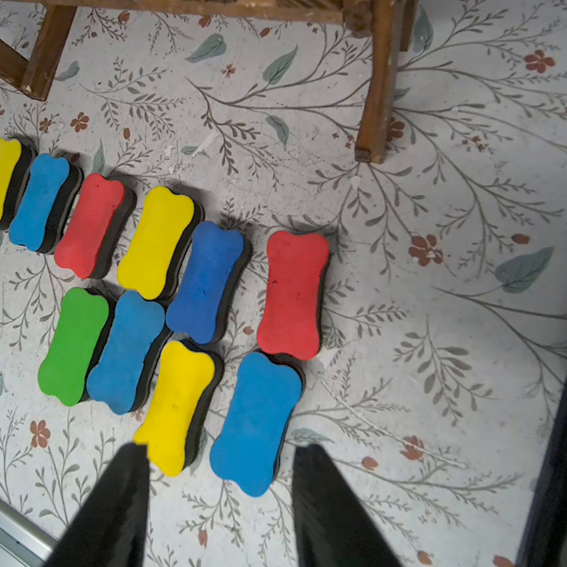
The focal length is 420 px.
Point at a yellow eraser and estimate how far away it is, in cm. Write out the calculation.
Pixel: (190, 370)
Edges: (151, 401), (203, 418)
Size in pixels = sqrt((203 - 151)**2 + (418 - 401)**2) = 55 px
Real size ~ 3.5 cm
Distance = focal length * real size / size in pixels = 420 * 3.5 / 55 = 26.7 cm
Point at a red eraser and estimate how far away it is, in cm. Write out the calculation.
Pixel: (299, 256)
Edges: (266, 292), (320, 298)
Size in pixels = sqrt((320 - 266)**2 + (298 - 292)**2) = 54 px
Real size ~ 3.3 cm
Distance = focal length * real size / size in pixels = 420 * 3.3 / 54 = 25.7 cm
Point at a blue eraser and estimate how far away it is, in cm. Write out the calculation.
Pixel: (244, 455)
Edges: (227, 414), (284, 434)
Size in pixels = sqrt((284 - 227)**2 + (434 - 414)**2) = 60 px
Real size ~ 3.5 cm
Distance = focal length * real size / size in pixels = 420 * 3.5 / 60 = 24.5 cm
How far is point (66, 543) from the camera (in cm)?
6.6
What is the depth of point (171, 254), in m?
0.289
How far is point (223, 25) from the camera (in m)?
0.336
